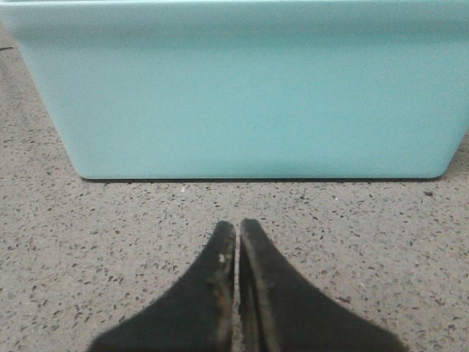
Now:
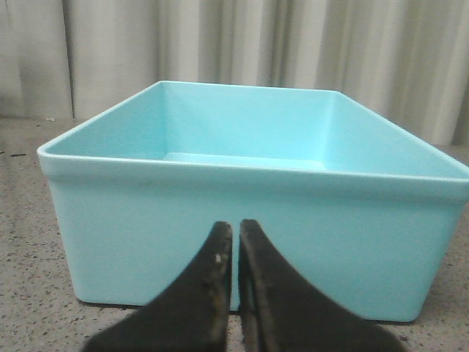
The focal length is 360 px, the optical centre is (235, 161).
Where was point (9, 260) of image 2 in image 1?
[5, 146]
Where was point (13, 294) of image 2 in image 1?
[13, 176]
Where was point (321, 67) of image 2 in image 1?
out of view
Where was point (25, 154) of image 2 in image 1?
[12, 47]
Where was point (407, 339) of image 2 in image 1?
[432, 194]
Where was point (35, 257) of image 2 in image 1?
[32, 142]
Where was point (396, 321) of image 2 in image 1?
[421, 178]
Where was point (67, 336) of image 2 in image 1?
[73, 211]
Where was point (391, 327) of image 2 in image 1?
[415, 185]
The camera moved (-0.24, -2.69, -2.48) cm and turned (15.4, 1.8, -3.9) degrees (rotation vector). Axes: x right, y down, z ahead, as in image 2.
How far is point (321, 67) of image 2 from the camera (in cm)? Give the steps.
Match in image 1: out of view, so can't triangulate
Estimated depth ≈ 63.1 cm
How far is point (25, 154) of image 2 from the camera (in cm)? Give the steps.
Match in image 1: (12, 47)
Lens distortion: small
Without the rotation = (12, 47) rotated by (-15.4, -1.8, 3.9) degrees = (13, 132)
Shift in y = 132 - 154 = -22 px
Pixels from centre = 132 - 161 = -29 px
Depth = (focal length × move down - pixels from centre × move ahead) / shift = (360 × (-2.69) - (-29) × (-2.48)) / (-22) = (-968.4 - 71.92) / (-22) = -1040.32 / (-22) = 47.3 cm
